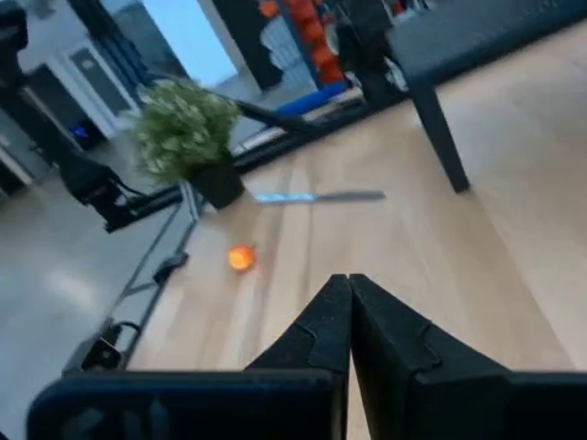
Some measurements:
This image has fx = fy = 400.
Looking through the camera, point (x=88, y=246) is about 366 cm away.
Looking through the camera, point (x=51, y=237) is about 444 cm away.
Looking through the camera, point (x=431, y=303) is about 32 cm away.
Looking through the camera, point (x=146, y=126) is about 57 cm away.
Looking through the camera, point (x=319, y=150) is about 67 cm away.
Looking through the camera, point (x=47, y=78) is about 478 cm away.
